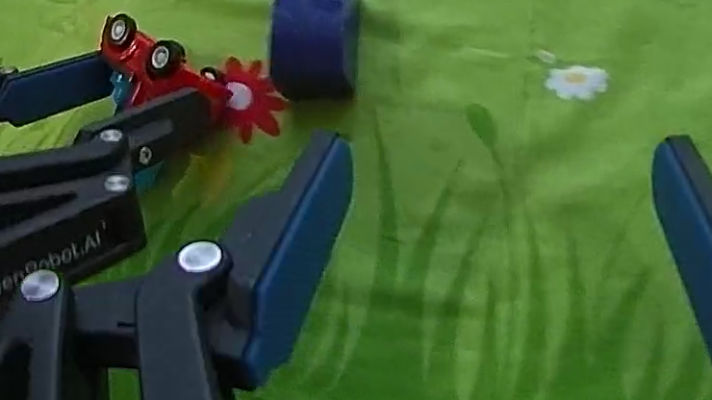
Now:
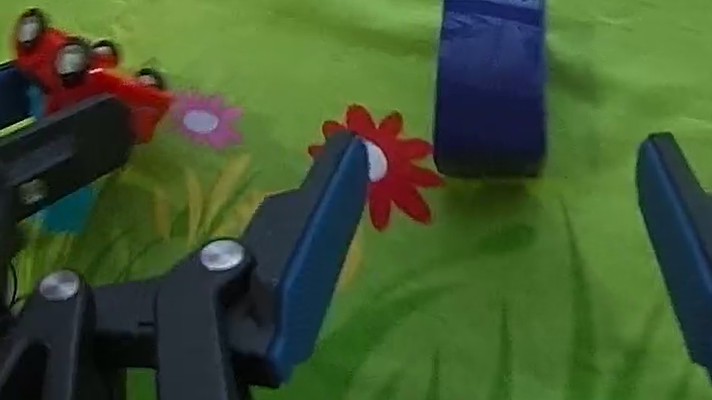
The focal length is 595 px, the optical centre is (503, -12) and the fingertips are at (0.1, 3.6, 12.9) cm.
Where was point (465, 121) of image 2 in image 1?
[289, 58]
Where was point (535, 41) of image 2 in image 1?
out of view
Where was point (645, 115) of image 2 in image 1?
[436, 48]
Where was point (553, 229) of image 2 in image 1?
[366, 135]
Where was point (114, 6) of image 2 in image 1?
[64, 9]
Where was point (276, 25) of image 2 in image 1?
[176, 8]
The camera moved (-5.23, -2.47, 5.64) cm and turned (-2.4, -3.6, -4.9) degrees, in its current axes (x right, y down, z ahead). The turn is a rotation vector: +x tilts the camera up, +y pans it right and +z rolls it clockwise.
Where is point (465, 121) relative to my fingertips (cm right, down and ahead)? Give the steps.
Same point in image 1: (289, 58)
Lens distortion: too large to triangulate
Depth ≈ 14.1 cm
Right of the camera = (x - centre x) × depth / focal length = (465 - 503) × 14.1 / 595 = -0.9 cm
Down from the camera = (y - centre y) × depth / focal length = (121 - (-12)) × 14.1 / 595 = 3.2 cm
From the fingertips = (right, down, depth) - fingertips = (-0.9, 3.2, 14.1) - (0.1, 3.6, 12.9) = (-1.0, -0.4, 1.2) cm
Between the fingers? maybe
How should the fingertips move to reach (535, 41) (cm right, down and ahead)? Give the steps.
Same point in image 1: out of view, so can't triangulate
Depth ≈ 15.0 cm
Right of the camera = (x - centre x) × depth / focal length = (535 - 503) × 15.0 / 595 = 0.8 cm
Down from the camera = (y - centre y) × depth / focal length = (41 - (-12)) × 15.0 / 595 = 1.3 cm
From the fingertips = (right, down, depth) - fingertips = (0.8, 1.3, 15.0) - (0.1, 3.6, 12.9) = (0.7, -2.3, 2.1) cm
Between the fingers? no
